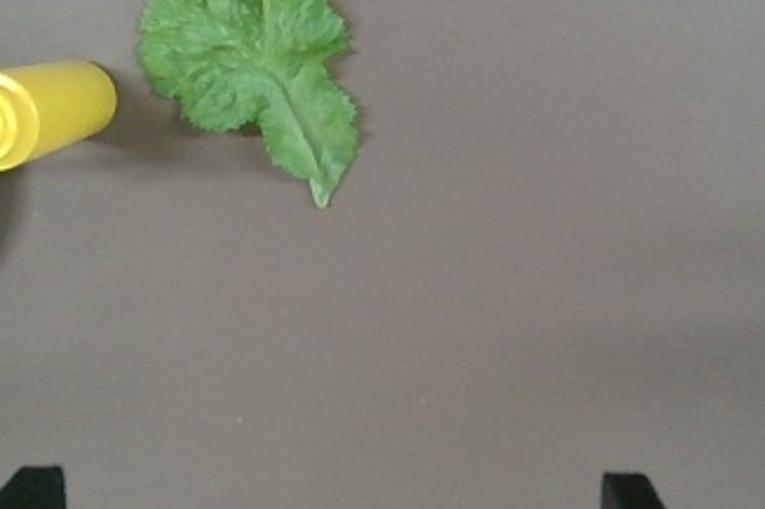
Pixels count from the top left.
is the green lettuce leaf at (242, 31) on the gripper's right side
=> nope
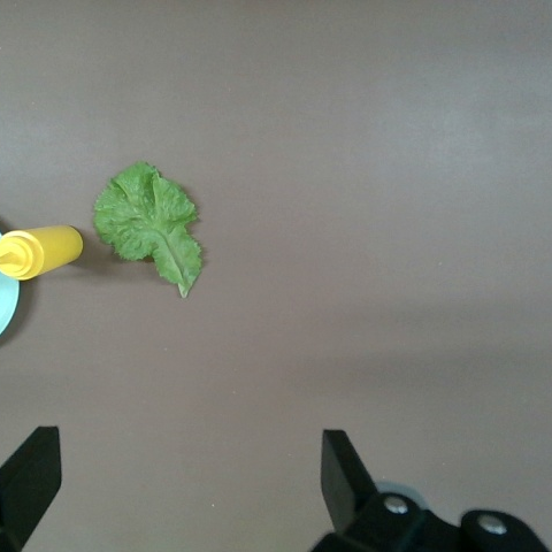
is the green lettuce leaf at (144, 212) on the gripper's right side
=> nope
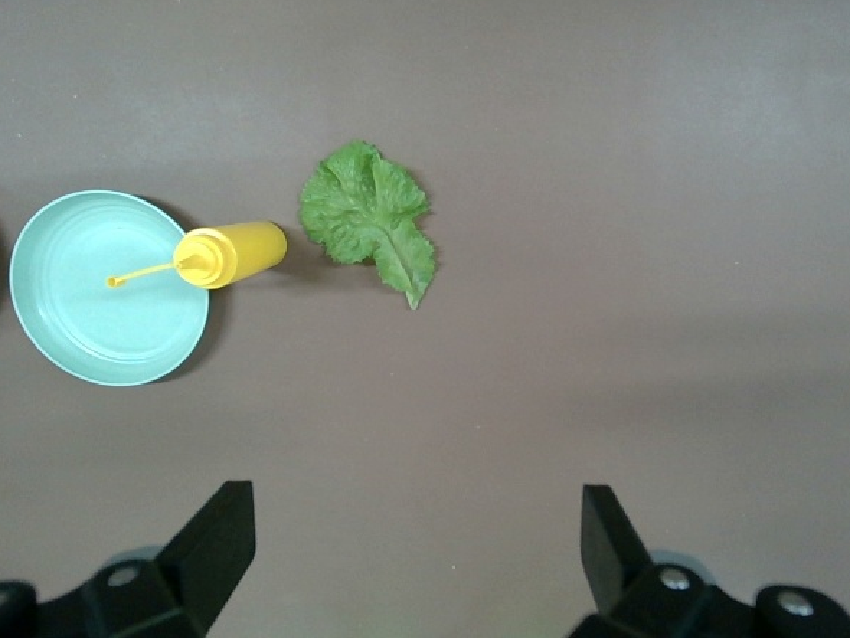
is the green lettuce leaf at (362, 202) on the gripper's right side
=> nope
